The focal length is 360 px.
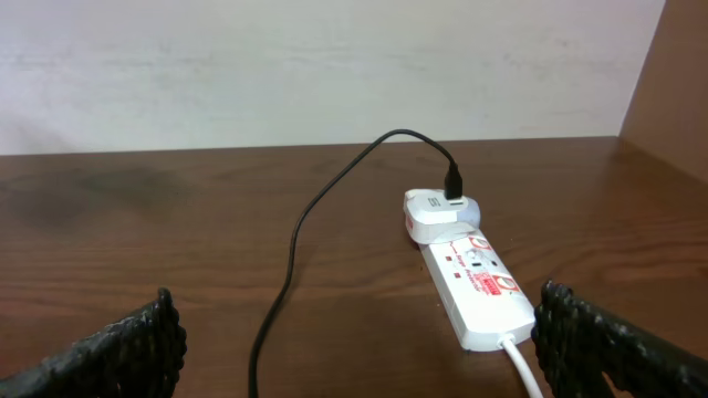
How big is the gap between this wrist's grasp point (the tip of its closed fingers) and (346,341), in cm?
20.9

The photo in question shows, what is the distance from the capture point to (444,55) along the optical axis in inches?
22.26

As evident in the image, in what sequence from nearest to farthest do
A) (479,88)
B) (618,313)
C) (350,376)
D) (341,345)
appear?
1. (350,376)
2. (341,345)
3. (618,313)
4. (479,88)

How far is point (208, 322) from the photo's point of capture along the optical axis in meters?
0.303

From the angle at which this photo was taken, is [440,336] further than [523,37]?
No

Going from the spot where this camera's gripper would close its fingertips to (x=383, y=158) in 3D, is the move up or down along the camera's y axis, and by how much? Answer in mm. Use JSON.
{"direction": "up", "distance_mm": 97}

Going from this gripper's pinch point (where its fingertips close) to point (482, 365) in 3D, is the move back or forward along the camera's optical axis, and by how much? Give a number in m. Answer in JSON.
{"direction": "forward", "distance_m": 0.174}

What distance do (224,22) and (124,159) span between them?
27.2 cm

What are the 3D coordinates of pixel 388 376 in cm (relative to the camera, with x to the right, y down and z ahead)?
(2.8, 13.1, 26.1)

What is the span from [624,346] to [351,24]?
0.545 metres

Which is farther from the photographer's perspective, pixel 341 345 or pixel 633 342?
pixel 341 345

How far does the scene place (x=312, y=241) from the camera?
0.397m

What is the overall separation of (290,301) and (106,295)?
17.1 cm

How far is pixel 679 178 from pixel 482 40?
0.358 meters

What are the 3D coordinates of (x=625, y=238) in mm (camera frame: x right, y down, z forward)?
(314, 47, 406)

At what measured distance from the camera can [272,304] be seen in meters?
0.317

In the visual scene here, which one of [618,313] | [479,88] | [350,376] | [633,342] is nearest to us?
[633,342]

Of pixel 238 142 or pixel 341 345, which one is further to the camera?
pixel 238 142

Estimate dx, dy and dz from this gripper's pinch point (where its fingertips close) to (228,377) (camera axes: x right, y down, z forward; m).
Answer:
(-0.089, 0.097, 0.166)

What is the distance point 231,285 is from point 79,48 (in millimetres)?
442

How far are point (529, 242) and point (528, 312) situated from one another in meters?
0.134

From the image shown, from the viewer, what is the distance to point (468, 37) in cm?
55.4

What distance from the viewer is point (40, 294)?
12.95 inches

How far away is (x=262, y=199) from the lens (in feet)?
1.552

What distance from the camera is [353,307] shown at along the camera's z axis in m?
0.317

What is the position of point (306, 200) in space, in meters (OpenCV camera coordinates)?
(-0.057, 0.004, 0.471)

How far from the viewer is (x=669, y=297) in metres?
0.330
